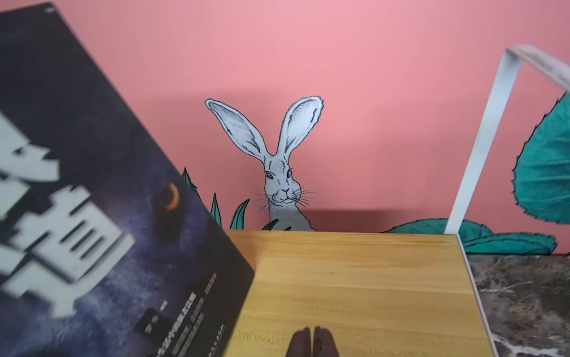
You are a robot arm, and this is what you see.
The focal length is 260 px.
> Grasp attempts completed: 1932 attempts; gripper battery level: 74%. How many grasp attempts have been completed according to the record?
A total of 1932 grasp attempts have been completed.
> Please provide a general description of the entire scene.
A dark book with large white characters is tilted on the left side of the view, beside a light wooden surface. Behind them is a pink wall decorated with an illustrated rabbit and green leaves. A white frame rises on the right, next to a dark marbled surface.
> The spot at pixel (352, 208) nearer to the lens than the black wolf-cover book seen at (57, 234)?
No.
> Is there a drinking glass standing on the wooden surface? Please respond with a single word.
No
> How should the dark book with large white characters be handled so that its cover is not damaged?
It should be gripped gently but firmly by its edges, without bending or scraping the cover.
